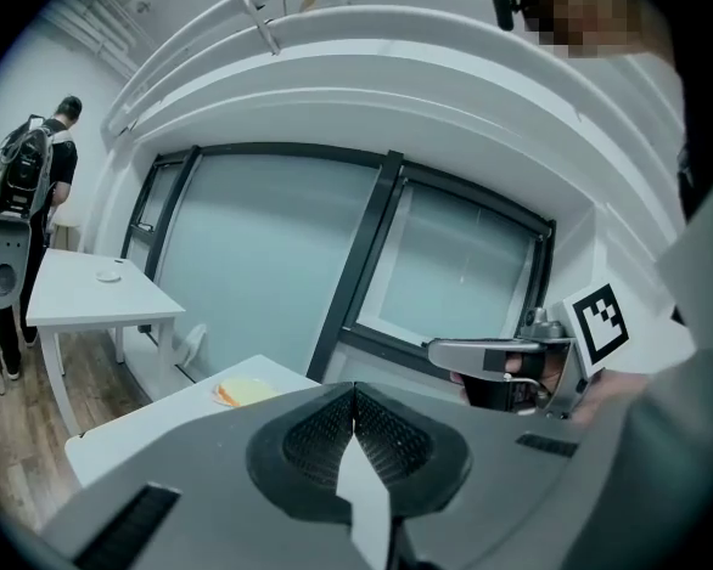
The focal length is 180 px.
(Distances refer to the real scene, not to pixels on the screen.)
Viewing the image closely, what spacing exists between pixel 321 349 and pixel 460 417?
78.5 centimetres

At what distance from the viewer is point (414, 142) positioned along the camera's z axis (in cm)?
68.5

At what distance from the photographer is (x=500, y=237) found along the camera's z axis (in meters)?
0.783

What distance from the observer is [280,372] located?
536 millimetres

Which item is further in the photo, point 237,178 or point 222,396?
point 237,178

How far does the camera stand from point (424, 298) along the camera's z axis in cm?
83.1

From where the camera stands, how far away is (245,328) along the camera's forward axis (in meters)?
0.939

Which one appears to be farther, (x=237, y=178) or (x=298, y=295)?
(x=237, y=178)

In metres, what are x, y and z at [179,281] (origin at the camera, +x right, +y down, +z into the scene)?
(-1.333, -0.038, 1.054)

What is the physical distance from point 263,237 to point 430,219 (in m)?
0.892

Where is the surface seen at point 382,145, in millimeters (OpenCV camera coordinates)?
(130, -680, 769)

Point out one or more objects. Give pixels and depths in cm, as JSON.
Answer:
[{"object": "bread", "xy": [245, 394], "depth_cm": 36.6}]

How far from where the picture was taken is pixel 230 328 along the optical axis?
0.955 metres

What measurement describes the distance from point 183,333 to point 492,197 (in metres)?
2.110

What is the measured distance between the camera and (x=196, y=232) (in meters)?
1.053

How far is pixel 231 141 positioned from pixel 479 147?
153.0 centimetres

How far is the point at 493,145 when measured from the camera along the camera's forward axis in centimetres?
51.5

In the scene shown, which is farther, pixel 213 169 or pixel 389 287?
pixel 213 169
